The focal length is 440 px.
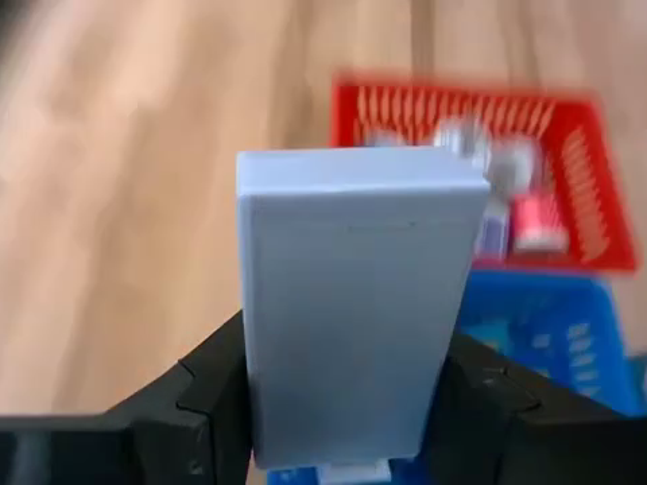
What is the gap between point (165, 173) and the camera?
288 mm

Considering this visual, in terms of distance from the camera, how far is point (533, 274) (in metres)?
0.214

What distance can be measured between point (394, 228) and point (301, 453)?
5.3 cm

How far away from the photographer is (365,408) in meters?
0.083

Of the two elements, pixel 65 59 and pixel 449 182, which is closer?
pixel 449 182

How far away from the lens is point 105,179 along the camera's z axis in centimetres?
28.2

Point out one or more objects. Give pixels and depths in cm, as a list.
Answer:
- white block (349, 303): 6.9 cm

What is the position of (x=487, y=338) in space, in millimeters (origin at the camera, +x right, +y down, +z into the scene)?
(91, 54, 250)

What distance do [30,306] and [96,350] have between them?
0.050 meters

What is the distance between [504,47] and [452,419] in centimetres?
36.4

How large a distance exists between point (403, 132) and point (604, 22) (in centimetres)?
23.8

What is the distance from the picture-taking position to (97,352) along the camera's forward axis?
0.773 ft

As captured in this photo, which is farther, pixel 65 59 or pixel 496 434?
pixel 65 59

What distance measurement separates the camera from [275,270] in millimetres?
65

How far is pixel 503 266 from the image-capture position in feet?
0.708

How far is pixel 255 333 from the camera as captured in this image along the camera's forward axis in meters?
0.070

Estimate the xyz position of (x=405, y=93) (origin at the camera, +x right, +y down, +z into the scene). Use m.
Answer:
(0.048, -0.089, 0.265)

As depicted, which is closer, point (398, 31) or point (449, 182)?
point (449, 182)
